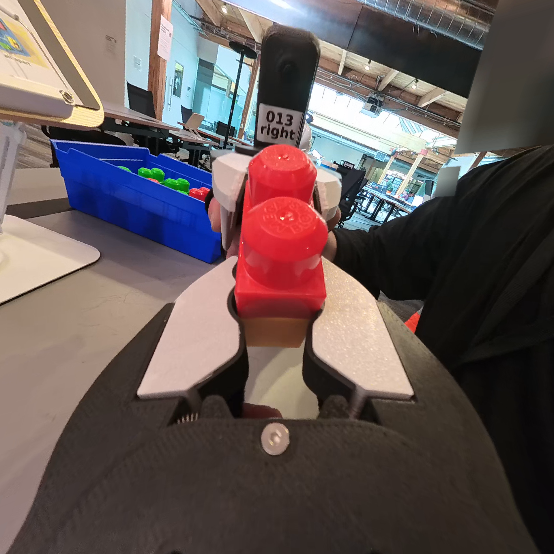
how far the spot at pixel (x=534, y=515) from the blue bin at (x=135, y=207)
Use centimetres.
The distance separating the spot at pixel (x=534, y=515) and the blue bin at (x=135, y=207) is roughly 53 cm.

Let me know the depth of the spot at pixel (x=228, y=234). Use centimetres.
Looking through the camera, the spot at pixel (x=228, y=234) is about 15 cm away.

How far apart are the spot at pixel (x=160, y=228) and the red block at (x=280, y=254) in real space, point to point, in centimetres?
The segment joining the spot at pixel (x=160, y=228) and the red block at (x=280, y=254) has a length of 37 cm.

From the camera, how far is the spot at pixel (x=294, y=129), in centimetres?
The z-distance from the camera to the spot at pixel (x=294, y=129) is 21 cm.

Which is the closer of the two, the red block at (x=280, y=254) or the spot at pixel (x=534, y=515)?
Comparing the red block at (x=280, y=254) and the spot at pixel (x=534, y=515), the smaller distance from the camera belongs to the red block at (x=280, y=254).

